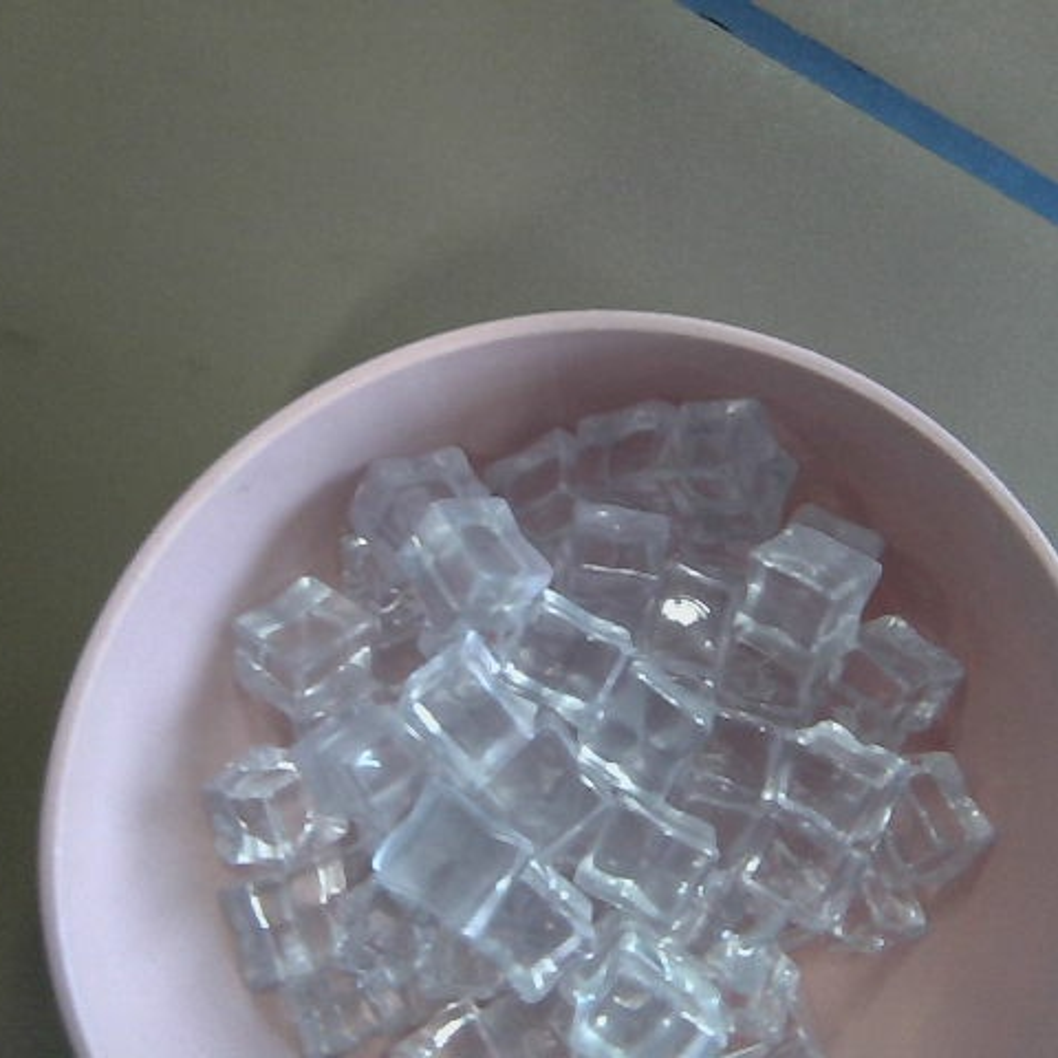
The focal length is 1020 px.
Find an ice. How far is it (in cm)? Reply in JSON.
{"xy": [305, 644], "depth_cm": 23.2}
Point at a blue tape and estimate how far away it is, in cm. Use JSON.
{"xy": [823, 60], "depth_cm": 28.0}
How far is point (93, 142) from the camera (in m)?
0.271
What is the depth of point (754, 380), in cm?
19.8
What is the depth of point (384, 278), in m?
0.276
